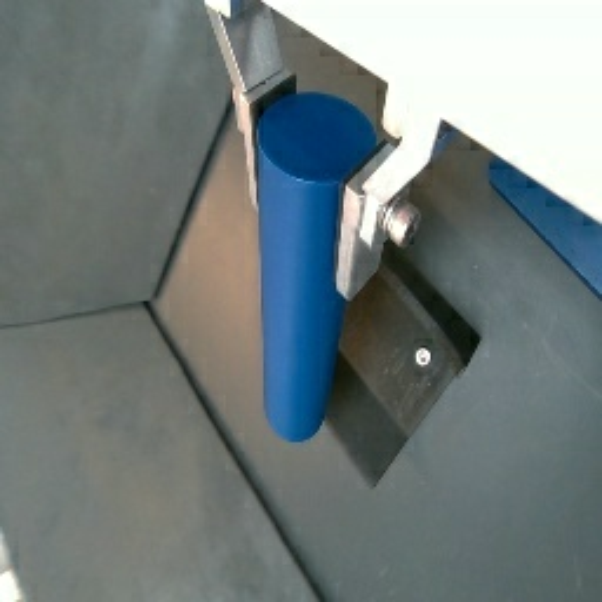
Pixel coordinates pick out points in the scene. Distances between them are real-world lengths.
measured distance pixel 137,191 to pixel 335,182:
324 millimeters
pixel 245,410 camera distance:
372 millimeters
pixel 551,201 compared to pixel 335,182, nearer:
pixel 335,182
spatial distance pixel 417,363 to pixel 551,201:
119 millimeters
